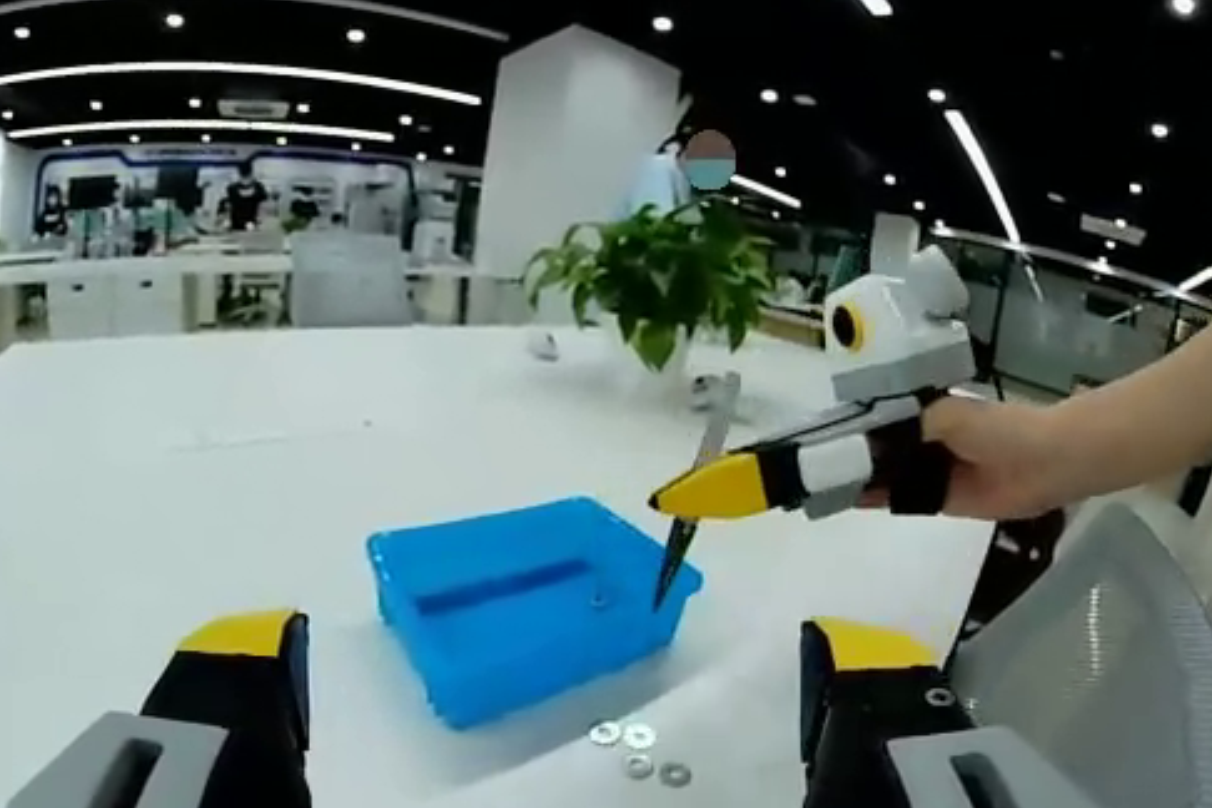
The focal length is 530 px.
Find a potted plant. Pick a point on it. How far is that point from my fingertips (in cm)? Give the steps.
Where the fingertips would meet: at (576, 612), depth ≈ 11.6 cm
Potted plant: at (662, 275), depth ≈ 72.0 cm
Ahead = object depth − fingertip depth = 72.0 − 11.6 = 60.4 cm
Right of the fingertips ≈ 13.7 cm
Down from the fingertips ≈ -18.5 cm
Straight-line distance = √(ahead² + right² + down²) = √(60.4² + 13.7² + (-18.5)²) = 64.6 cm
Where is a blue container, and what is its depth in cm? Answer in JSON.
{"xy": [485, 629], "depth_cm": 29.2}
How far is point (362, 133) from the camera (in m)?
4.77
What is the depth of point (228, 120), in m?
4.14
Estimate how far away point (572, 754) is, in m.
0.21
